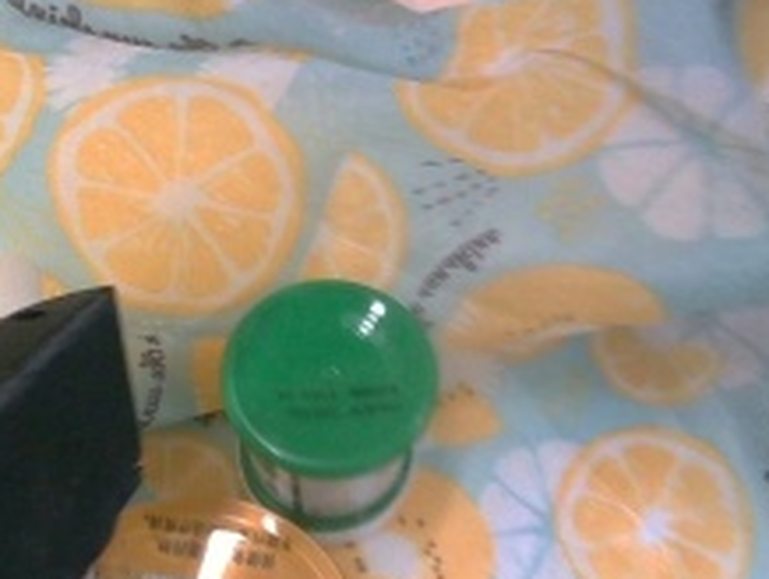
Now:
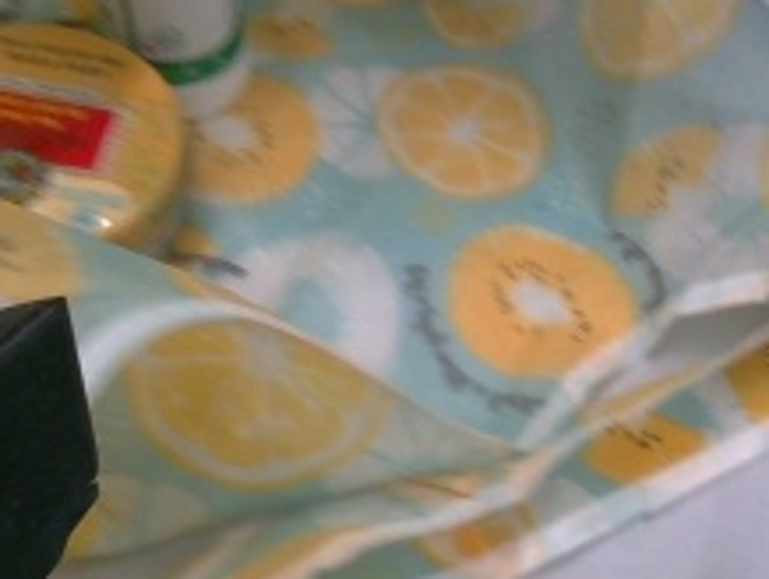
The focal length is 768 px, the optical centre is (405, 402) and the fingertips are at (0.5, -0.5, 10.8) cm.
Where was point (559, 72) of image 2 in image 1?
[757, 450]
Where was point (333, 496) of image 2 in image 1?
out of view
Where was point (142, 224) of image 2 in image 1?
out of view
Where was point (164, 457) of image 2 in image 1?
out of view
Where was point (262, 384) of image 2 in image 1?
out of view
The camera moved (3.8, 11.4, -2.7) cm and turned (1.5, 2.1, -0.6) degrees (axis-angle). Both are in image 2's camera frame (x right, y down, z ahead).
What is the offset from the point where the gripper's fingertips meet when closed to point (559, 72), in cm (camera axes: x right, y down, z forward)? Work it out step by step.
Match in image 1: (757, 450)
Lens distortion: small
Corrected for the turn = (757, 450) rotated by (-1.5, -2.1, 0.6) degrees = (724, 473)
Disparity in y = 473 - 72 = 401 px
Pixels from centre = 473 - 402 = 71 px
Depth = (focal length * move down - pixels from centre * move ahead) / disparity = (768 * 11.4 - 71 * (-2.7)) / 401 = (8755.2 - (-191.7)) / 401 = 8946.9 / 401 = 22.3 cm
Right of the camera = (x - centre x) * depth / focal length = (559 - 405) * 22.3 / 768 = 4.5 cm
Down from the camera = (y - centre y) * depth / focal length = (72 - 402) * 22.3 / 768 = -9.6 cm
From the fingertips = (right, down, depth) - fingertips = (4.5, -9.6, 22.3) - (0.5, -0.5, 10.8) = (4.0, -9.1, 11.5) cm
Between the fingers? no
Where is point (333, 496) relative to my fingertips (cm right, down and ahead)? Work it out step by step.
Match in image 1: out of view, so can't triangulate
Depth by eye: about 15.9 cm
Right of the camera = (x - centre x) * depth / focal length = (333 - 405) * 15.9 / 768 = -1.5 cm
Down from the camera = (y - centre y) * depth / focal length = (496 - 402) * 15.9 / 768 = 1.9 cm
From the fingertips = (right, down, depth) - fingertips = (-1.5, 1.9, 15.9) - (0.5, -0.5, 10.8) = (-2.0, 2.4, 5.1) cm
Between the fingers? no
